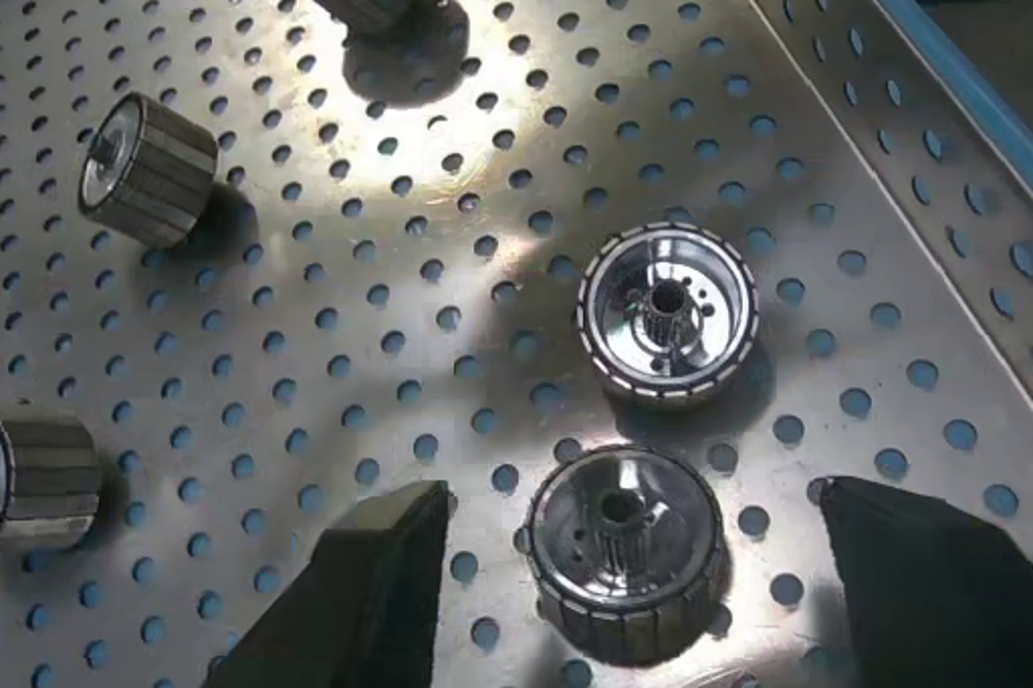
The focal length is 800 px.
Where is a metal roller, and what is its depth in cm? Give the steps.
Pixel: (626, 555)
Edge pixels: (601, 447), (656, 664)
Apparent span = √((656 - 601)² + (664 - 447)²) = 224 px
Real span ≈ 4.3 cm
Distance = focal length · real span / apparent span = 800 · 4.3 / 224 = 15.4 cm
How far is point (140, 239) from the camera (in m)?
0.210
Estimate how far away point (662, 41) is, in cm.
20.3
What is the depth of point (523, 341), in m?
0.183
